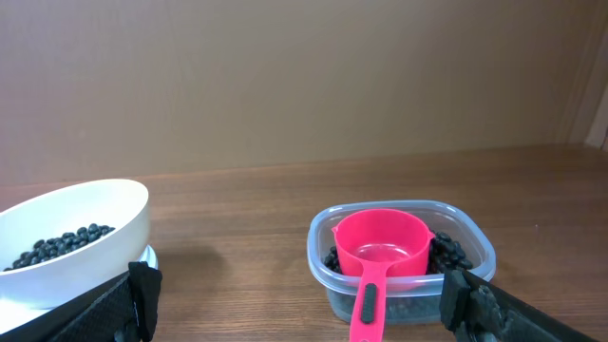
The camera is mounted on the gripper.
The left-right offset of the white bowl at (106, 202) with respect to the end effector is 25.0 centimeters to the left.
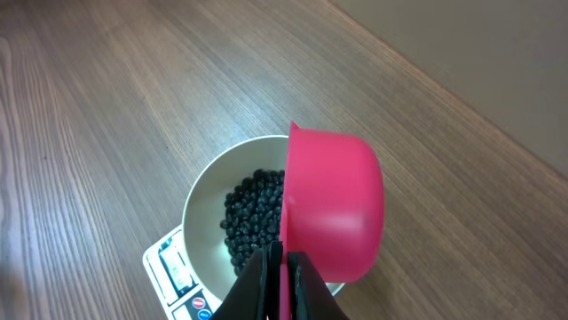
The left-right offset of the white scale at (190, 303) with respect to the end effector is 10.1 centimeters to the left.
